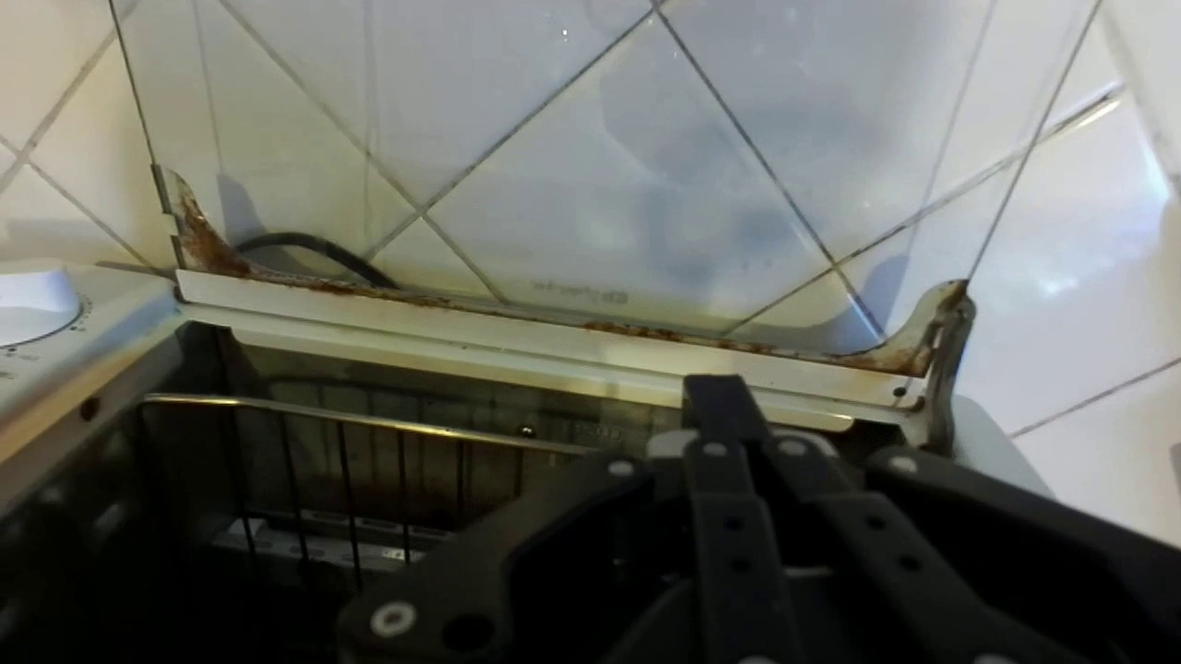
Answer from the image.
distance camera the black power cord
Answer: 262mm.
